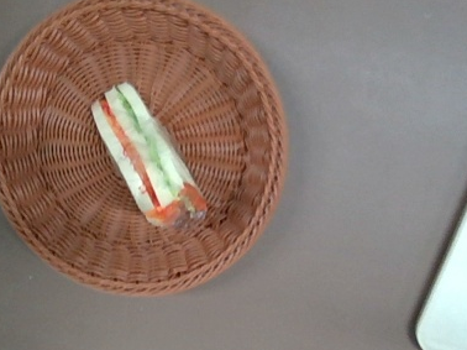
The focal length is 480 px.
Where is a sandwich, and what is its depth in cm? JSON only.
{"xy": [147, 153], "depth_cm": 42.2}
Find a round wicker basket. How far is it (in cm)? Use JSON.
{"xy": [56, 74], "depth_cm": 48.1}
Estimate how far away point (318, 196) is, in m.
0.52
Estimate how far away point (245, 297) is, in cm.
54.6
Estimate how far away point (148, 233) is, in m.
0.52
